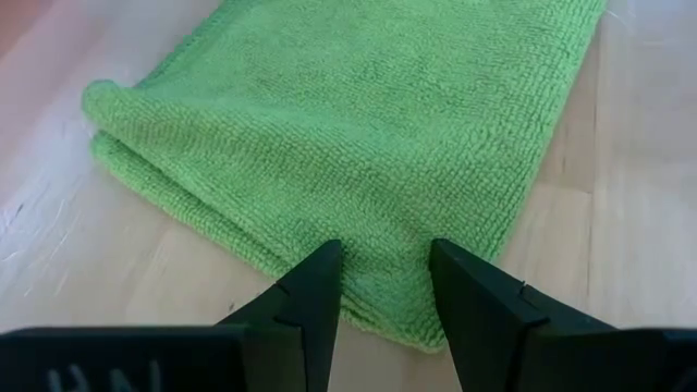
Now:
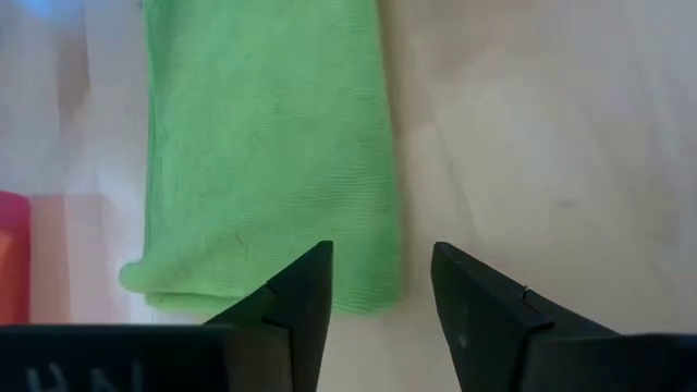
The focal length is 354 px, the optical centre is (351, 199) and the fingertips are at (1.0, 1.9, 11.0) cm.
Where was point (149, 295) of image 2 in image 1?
[100, 136]
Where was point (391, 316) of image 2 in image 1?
[419, 361]
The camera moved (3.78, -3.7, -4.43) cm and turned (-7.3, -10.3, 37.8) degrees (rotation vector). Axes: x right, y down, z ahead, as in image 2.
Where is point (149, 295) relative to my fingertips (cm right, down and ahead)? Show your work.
In image 1: (100, 136)
Lens distortion: small
Without the rotation = (100, 136) rotated by (7.3, 10.3, -37.8) degrees = (181, 234)
Disparity in y = 234 − 295 = -61 px
Pixels from centre = 234 − 199 = 35 px
Depth = (focal length × move down − pixels from centre × move ahead) / disparity = (354 × (-3.7) − 35 × (-4.43)) / (-61) = (-1309.8 − (-155.05)) / (-61) = -1154.75 / (-61) = 18.9 cm
Right of the camera ≈ -10.9 cm
Down from the camera ≈ 5.2 cm
Offset = (right, down, depth) − fingertips = (-10.9, 5.2, 18.9) − (1.0, 1.9, 11.0) = (-11.9, 3.3, 7.9) cm
Between the fingers? no
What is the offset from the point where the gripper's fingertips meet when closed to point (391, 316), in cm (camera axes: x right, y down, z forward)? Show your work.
In image 1: (419, 361)
Lens distortion: small
Without the rotation = (419, 361) rotated by (7.3, 10.3, -37.8) degrees = (556, 224)
Disparity in x = 556 − 391 = 165 px
Pixels from centre = 556 − 351 = 205 px
Depth = (focal length × move right − pixels from centre × move ahead) / disparity = (354 × 3.78 − 205 × (-4.43)) / 165 = (1338.12 − (-908.15)) / 165 = 2246.27 / 165 = 13.6 cm
Right of the camera = (x − centre x) × depth / focal length = (391 − 351) × 13.6 / 354 = 1.5 cm
Down from the camera = (y − centre y) × depth / focal length = (316 − 199) × 13.6 / 354 = 4.5 cm
Offset = (right, down, depth) − fingertips = (1.5, 4.5, 13.6) − (1.0, 1.9, 11.0) = (0.5, 2.6, 2.6) cm
Between the fingers? no
